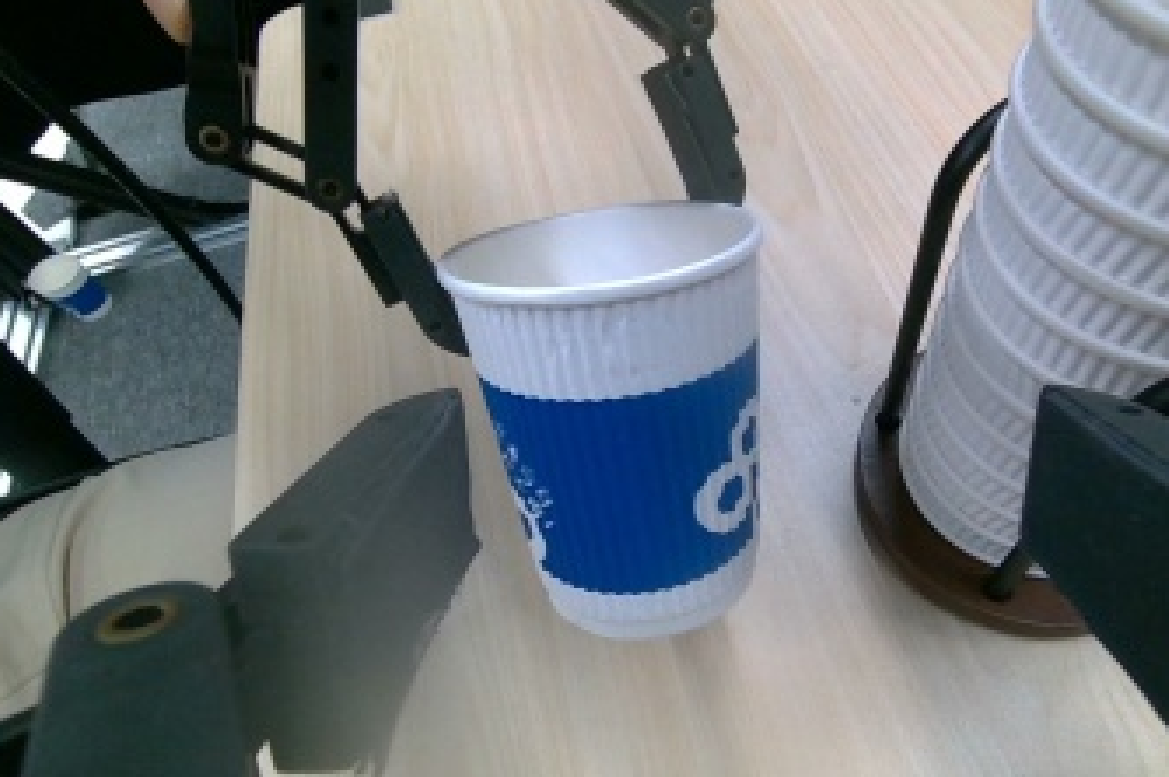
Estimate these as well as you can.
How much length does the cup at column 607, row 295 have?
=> Approximately 4.4 inches
